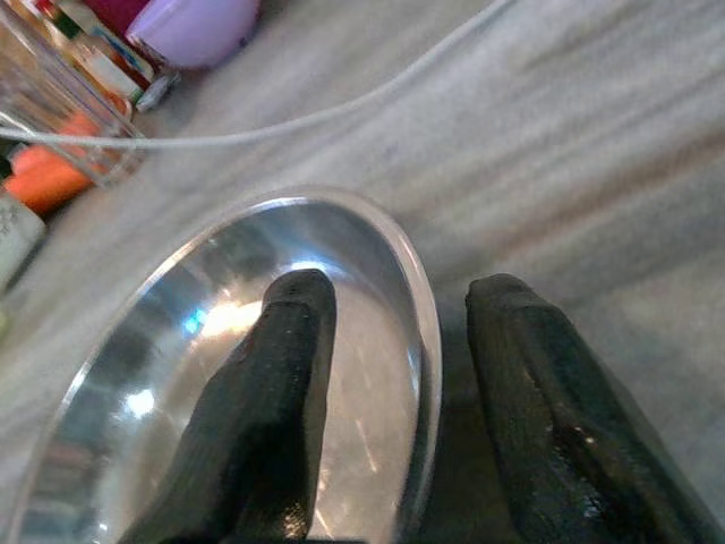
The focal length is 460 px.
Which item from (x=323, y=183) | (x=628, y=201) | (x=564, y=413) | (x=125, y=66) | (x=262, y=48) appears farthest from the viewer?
(x=125, y=66)

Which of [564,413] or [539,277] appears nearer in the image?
[564,413]

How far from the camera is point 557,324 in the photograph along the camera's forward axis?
7.8 centimetres

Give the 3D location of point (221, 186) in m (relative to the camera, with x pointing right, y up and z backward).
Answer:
(-0.079, 0.044, -0.256)

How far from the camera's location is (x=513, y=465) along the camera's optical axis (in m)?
0.07

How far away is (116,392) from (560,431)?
18.5 centimetres

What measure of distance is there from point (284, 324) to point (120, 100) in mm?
474

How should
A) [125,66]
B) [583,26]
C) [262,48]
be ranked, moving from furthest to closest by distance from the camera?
[125,66], [262,48], [583,26]

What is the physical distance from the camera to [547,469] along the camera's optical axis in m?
0.06

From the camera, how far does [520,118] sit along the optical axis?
15.1cm

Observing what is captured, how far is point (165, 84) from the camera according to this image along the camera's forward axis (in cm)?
42.5

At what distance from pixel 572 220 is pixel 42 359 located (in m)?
0.29

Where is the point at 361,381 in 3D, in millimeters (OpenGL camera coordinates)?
(0, -34, -136)

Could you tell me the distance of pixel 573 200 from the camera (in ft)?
0.40

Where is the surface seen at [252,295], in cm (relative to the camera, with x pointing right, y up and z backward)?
(-4.5, -1.2, -18.7)

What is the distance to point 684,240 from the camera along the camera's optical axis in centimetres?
10.0

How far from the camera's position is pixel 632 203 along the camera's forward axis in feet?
0.37

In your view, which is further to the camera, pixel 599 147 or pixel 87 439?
pixel 87 439

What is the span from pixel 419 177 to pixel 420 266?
65mm

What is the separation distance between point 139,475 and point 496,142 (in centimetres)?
17.5

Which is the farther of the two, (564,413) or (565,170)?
(565,170)

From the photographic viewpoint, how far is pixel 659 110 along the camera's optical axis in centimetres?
12.2

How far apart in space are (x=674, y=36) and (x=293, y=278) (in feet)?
0.43
